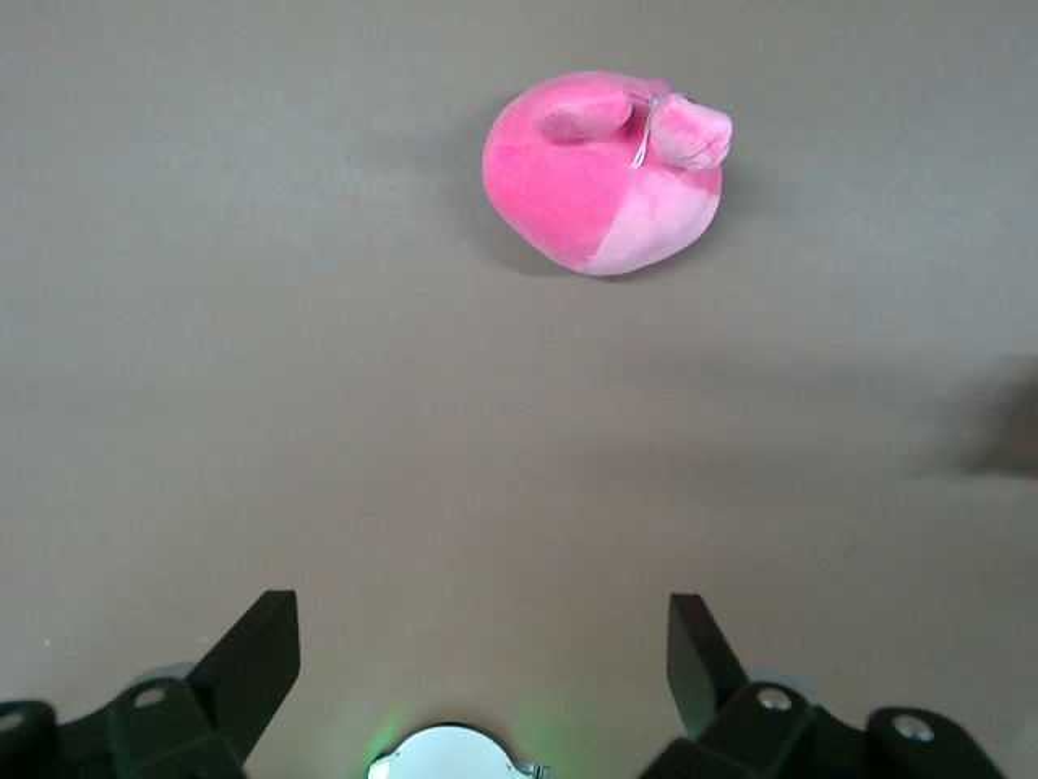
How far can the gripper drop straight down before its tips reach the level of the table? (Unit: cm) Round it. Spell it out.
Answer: Forty-three centimetres.
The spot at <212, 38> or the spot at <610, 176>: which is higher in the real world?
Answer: The spot at <610, 176>.
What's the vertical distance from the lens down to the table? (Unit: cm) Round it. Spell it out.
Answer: Fifty-eight centimetres.
